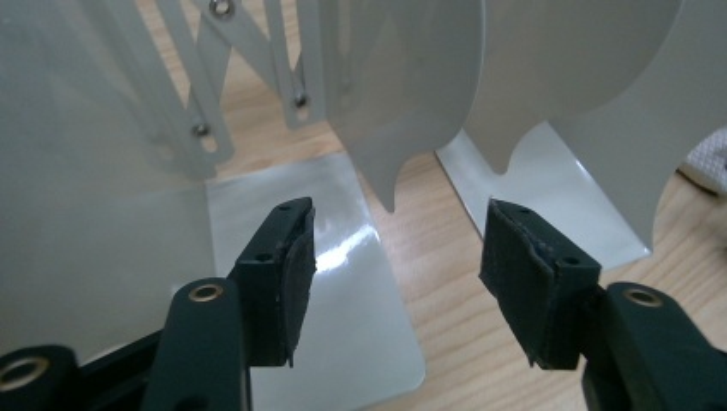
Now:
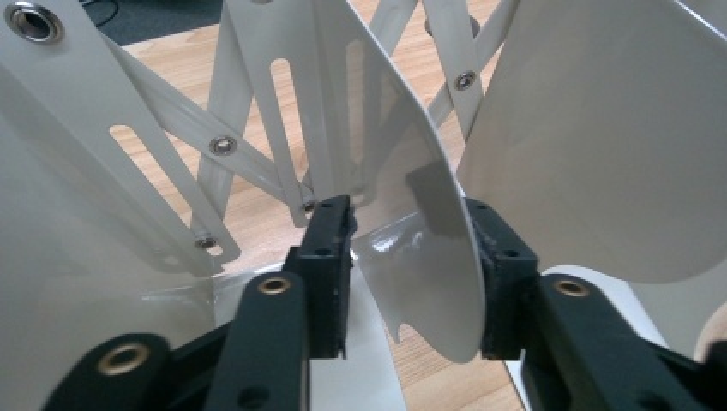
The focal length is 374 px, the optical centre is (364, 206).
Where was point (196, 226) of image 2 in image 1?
[192, 106]
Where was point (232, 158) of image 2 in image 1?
[230, 26]
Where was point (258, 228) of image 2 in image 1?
[247, 141]
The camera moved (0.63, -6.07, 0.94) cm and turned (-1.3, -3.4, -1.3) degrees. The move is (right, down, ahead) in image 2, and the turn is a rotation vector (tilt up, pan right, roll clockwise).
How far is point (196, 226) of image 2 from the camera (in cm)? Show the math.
Same point in image 1: (192, 106)
Lens distortion: small
With the camera's turn undone = (192, 106) rotated by (1.3, 3.4, 1.3) degrees = (220, 96)
Disparity in y = 96 − 226 = -130 px
Pixels from centre = 96 − 206 = -110 px
Depth = (focal length × move down − pixels from centre × move ahead) ÷ disparity = (374 × (-6.07) − (-110) × 0.94) ÷ (-130) = (-2270.18 − (-103.4)) ÷ (-130) = -2166.78 ÷ (-130) = 16.7 cm
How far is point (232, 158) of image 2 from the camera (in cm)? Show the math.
Same point in image 1: (230, 26)
Lens distortion: small
With the camera's turn undone = (230, 26) rotated by (1.3, 3.4, 1.3) degrees = (257, 16)
Disparity in y = 16 − 158 = -142 px
Pixels from centre = 16 − 206 = -190 px
Depth = (focal length × move down − pixels from centre × move ahead) ÷ disparity = (374 × (-6.07) − (-190) × 0.94) ÷ (-142) = (-2270.18 − (-178.6)) ÷ (-142) = -2091.58 ÷ (-142) = 14.7 cm
